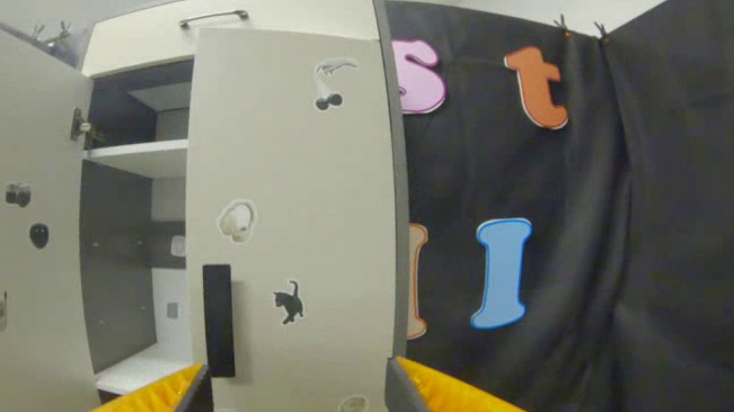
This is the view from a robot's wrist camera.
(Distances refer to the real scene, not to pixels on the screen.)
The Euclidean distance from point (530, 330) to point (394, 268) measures 0.632 m.
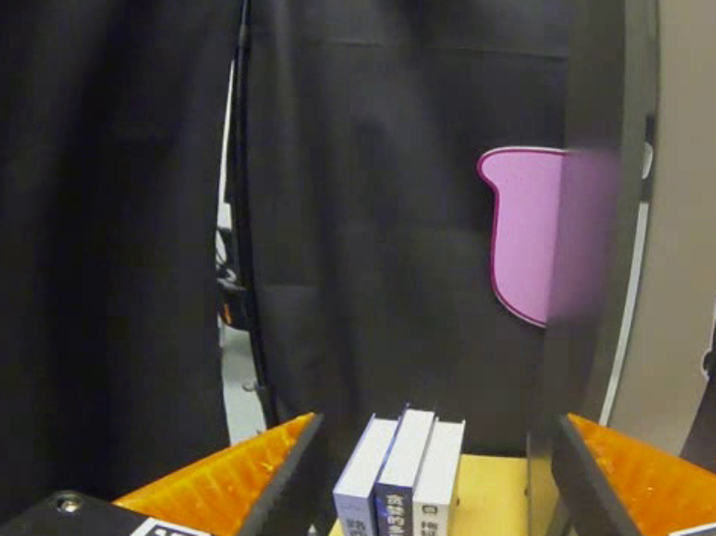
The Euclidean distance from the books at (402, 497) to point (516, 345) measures 0.349 m.
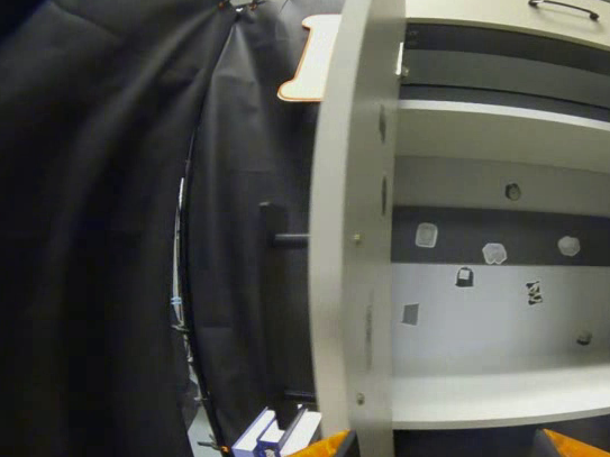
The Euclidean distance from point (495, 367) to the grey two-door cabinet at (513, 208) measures 0.339 m.
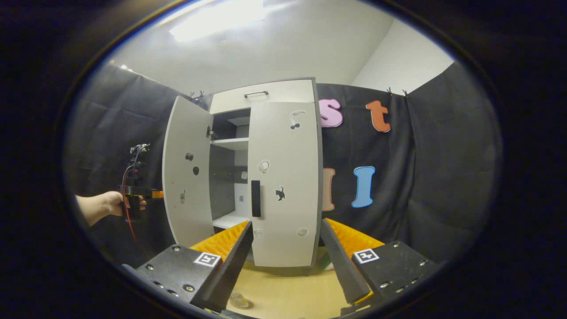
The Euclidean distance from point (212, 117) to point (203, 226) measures 0.574 m.
